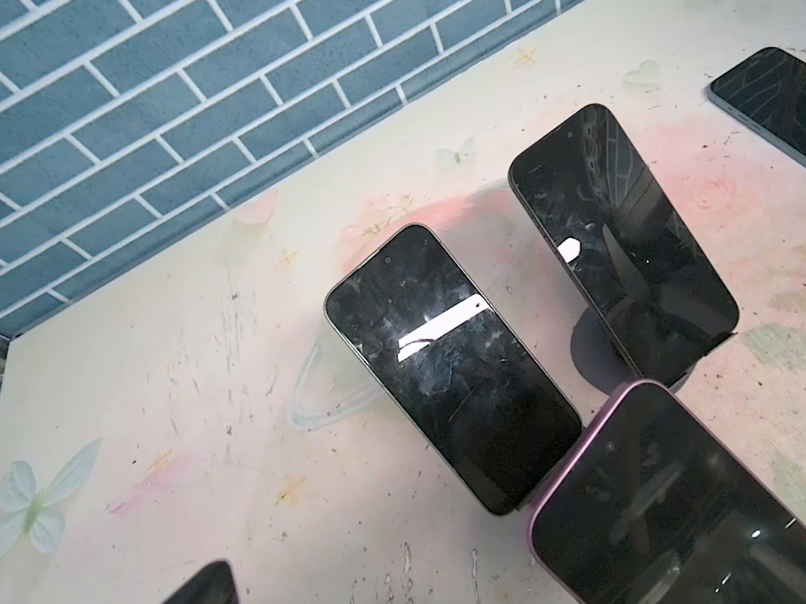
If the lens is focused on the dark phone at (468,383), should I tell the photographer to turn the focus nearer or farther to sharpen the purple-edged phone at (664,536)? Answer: nearer
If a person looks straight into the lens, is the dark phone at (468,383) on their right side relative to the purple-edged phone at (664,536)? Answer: yes
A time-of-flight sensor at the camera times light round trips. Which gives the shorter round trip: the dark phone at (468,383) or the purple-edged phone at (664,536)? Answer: the purple-edged phone
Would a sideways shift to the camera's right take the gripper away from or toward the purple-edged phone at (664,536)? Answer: toward
